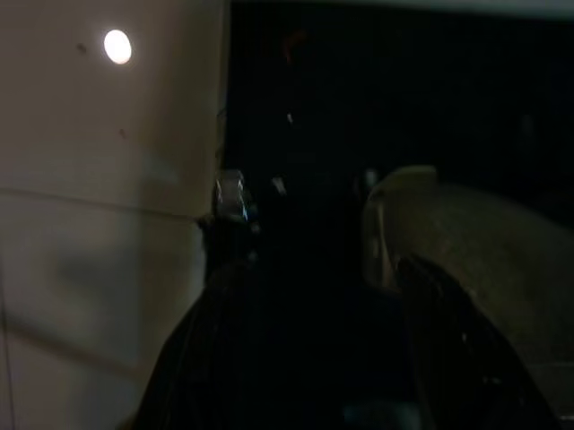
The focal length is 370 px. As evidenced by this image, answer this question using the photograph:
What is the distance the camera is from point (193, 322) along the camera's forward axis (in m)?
0.080

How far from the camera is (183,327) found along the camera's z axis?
78mm

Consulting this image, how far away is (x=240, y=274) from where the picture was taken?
0.330 ft

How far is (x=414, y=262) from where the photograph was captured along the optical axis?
4.21 inches

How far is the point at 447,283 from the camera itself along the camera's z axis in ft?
0.296

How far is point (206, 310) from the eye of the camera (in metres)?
0.083

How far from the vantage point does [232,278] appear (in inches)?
3.80
